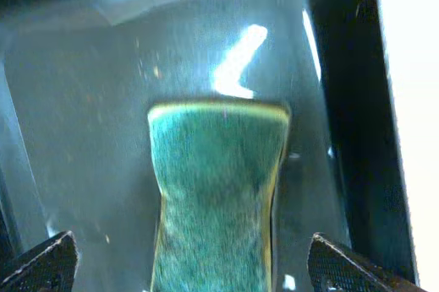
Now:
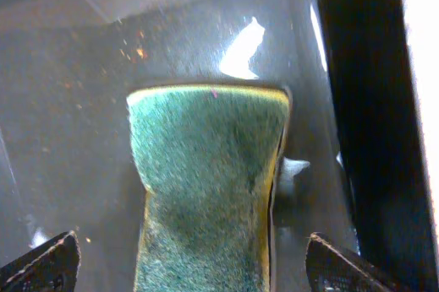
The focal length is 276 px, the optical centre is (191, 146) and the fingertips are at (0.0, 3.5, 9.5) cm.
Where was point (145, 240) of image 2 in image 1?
[162, 240]
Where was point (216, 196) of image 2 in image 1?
[226, 201]
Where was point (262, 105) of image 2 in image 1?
[266, 124]
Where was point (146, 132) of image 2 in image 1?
[165, 146]
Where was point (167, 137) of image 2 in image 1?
[183, 151]
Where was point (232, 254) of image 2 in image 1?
[238, 252]
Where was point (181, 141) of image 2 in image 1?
[195, 154]
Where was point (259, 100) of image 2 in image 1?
[263, 119]
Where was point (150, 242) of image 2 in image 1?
[167, 242]
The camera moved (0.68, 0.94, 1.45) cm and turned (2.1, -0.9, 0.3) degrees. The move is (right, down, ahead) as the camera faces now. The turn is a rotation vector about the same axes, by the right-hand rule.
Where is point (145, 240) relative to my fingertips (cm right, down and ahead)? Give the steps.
Match in image 1: (162, 240)
Lens distortion: small
Corrected for the turn = (162, 240) rotated by (-2.1, 0.9, -0.3) degrees = (167, 251)
Parallax in x = 167 - 145 = 22 px
Pixels from centre = 167 - 191 = -24 px
Depth = (focal length · move right - pixels from centre · move ahead) / parallax = (276 · 0.68 - (-24) · 1.45) / 22 = (187.68 - (-34.8)) / 22 = 222.48 / 22 = 10.1 cm
Right of the camera = (x - centre x) · depth / focal length = (145 - 191) · 10.1 / 276 = -1.7 cm
Down from the camera = (y - centre y) · depth / focal length = (240 - 146) · 10.1 / 276 = 3.4 cm
From the fingertips = (right, down, depth) - fingertips = (-1.7, 3.4, 10.1) - (0.0, 3.5, 9.5) = (-1.7, -0.1, 0.6) cm
Would the fingertips close on that exact spot? maybe
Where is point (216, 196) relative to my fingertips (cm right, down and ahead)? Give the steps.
Match in image 1: (226, 201)
Lens distortion: small
Corrected for the turn = (226, 201) rotated by (-2.1, 0.9, -0.3) degrees = (231, 212)
Parallax in y = 212 - 196 = 16 px
Pixels from centre = 212 - 146 = 66 px
Depth = (focal length · move down - pixels from centre · move ahead) / parallax = (276 · 0.94 - 66 · 1.45) / 16 = (259.44 - 95.7) / 16 = 163.74 / 16 = 10.2 cm
Right of the camera = (x - centre x) · depth / focal length = (216 - 191) · 10.2 / 276 = 0.9 cm
Down from the camera = (y - centre y) · depth / focal length = (196 - 146) · 10.2 / 276 = 1.8 cm
From the fingertips = (right, down, depth) - fingertips = (0.9, 1.8, 10.2) - (0.0, 3.5, 9.5) = (0.9, -1.7, 0.7) cm
Would the fingertips close on that exact spot? maybe
